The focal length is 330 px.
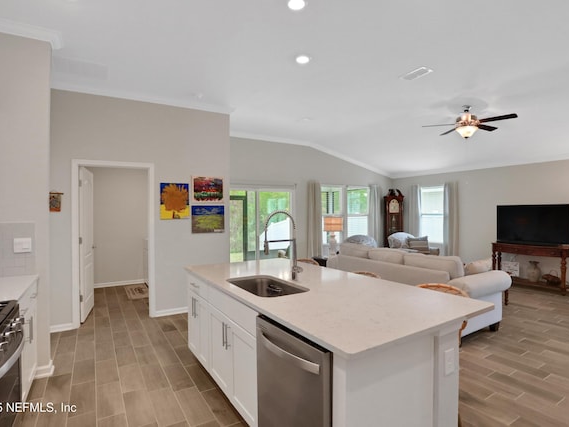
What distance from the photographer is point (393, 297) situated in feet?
6.87

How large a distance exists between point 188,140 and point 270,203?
2678 millimetres

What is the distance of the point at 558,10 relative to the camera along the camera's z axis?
8.74 feet

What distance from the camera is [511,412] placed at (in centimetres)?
238

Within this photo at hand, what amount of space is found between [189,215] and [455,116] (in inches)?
175

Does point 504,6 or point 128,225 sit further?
point 128,225

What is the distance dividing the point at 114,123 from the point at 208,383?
343cm

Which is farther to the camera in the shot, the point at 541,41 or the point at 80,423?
the point at 541,41

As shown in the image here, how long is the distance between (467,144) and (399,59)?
12.5ft

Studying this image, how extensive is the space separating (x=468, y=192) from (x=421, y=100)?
393 cm

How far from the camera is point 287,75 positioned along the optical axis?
3.94 metres

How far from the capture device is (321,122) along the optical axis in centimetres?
591

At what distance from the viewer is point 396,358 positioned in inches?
58.0

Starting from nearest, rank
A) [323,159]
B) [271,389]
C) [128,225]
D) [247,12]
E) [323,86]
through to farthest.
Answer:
[271,389] < [247,12] < [323,86] < [128,225] < [323,159]

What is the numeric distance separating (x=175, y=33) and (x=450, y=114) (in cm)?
424

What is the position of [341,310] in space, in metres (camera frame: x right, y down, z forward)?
(0.32, 0.54, 1.81)

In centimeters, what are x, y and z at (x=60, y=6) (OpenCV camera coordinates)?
(-180, -166, 264)

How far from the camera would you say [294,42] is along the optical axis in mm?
3165

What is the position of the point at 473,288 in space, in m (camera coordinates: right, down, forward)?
(2.05, 0.81, 3.54)

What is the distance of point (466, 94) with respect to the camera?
14.4ft

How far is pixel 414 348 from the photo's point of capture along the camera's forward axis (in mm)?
1542

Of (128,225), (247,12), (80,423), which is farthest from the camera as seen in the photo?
(128,225)

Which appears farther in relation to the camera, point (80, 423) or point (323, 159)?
point (323, 159)
